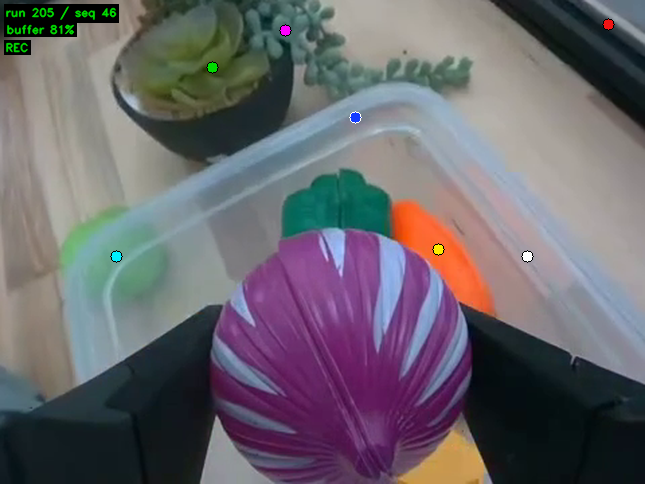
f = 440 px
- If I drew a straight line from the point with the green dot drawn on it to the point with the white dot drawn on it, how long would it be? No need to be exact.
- around 17 centimeters
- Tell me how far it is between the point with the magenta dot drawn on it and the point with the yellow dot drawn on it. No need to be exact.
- around 13 centimeters
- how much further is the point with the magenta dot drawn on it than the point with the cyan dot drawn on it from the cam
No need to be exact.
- around 5 centimeters
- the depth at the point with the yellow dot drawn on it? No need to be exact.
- around 18 centimeters
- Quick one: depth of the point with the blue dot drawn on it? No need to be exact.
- around 18 centimeters
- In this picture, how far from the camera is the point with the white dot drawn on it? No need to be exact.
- around 21 centimeters
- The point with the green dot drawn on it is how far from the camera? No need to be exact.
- around 20 centimeters
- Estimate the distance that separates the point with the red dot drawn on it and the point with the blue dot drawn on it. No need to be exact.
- around 17 centimeters
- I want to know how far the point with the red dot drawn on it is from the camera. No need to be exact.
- around 25 centimeters
